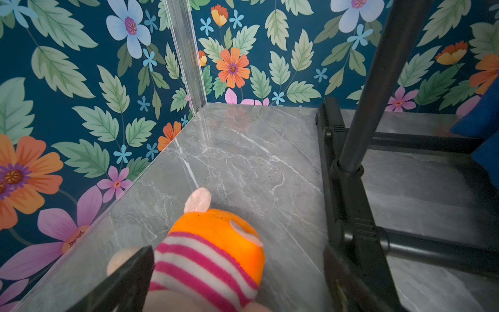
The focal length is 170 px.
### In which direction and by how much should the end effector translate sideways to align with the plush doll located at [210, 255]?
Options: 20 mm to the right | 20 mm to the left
20 mm to the left

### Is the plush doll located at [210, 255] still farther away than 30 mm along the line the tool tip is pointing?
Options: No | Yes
No

